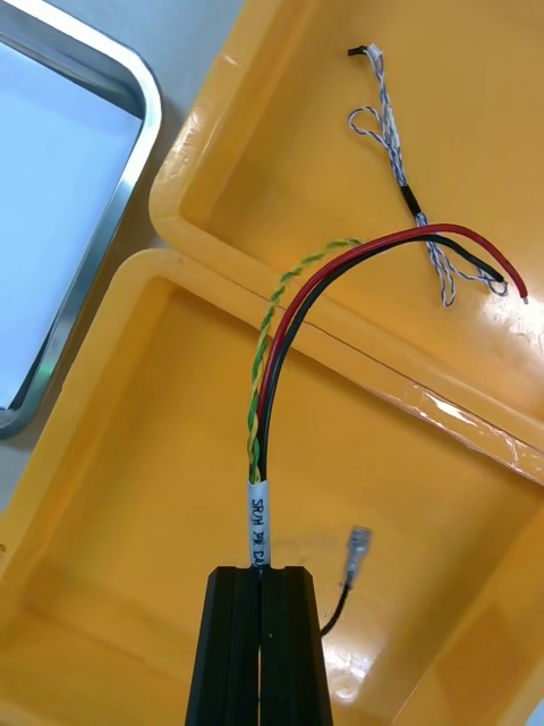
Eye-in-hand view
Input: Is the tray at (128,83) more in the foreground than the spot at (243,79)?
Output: No
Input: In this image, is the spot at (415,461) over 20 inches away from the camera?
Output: No
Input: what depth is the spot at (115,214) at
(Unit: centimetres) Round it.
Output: 26 centimetres or so.
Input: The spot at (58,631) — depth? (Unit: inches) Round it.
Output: It's roughly 13 inches from the lens.
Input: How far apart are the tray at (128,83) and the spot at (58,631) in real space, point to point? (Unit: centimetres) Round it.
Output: Around 37 centimetres.
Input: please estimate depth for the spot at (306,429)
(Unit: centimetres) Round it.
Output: Its depth is about 31 centimetres.
